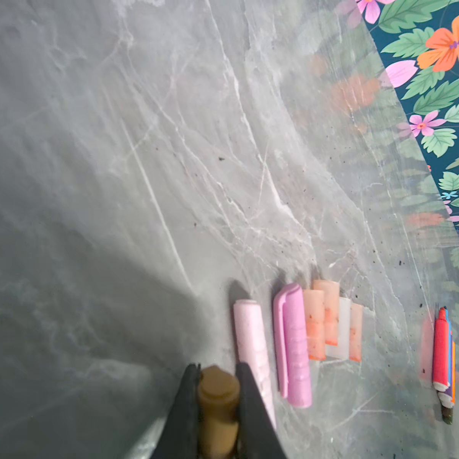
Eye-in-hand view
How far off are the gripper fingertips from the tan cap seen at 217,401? My estimate: 2.5 centimeters.
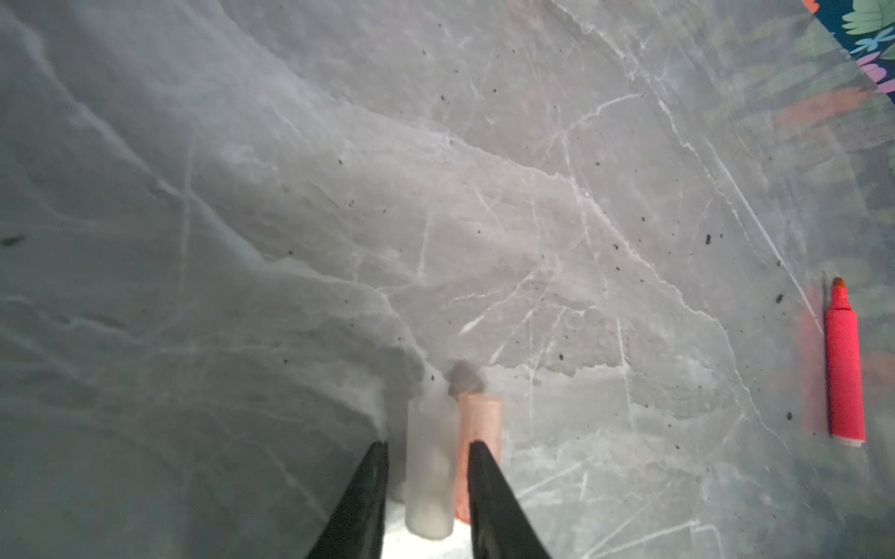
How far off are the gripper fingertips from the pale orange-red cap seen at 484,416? My estimate: 2.3 centimeters.
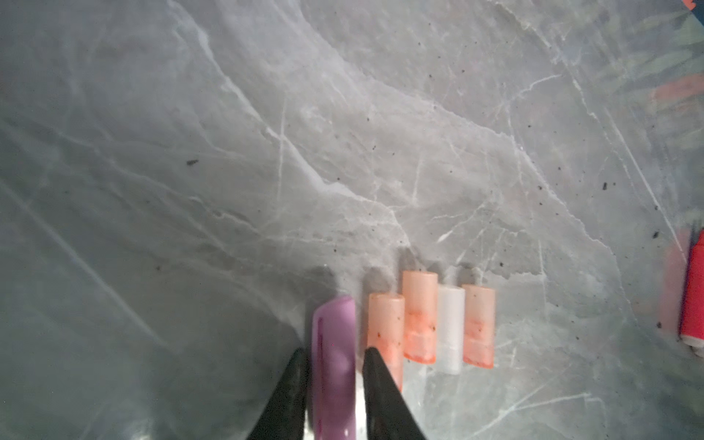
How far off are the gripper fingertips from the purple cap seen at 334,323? My estimate: 1.5 centimeters.
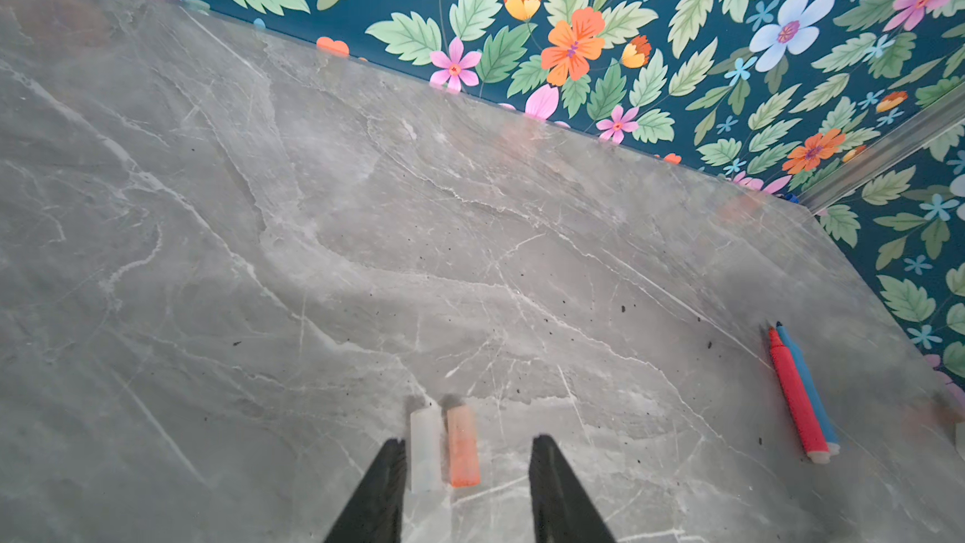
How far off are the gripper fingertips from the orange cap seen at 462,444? My estimate: 11.8 centimeters.
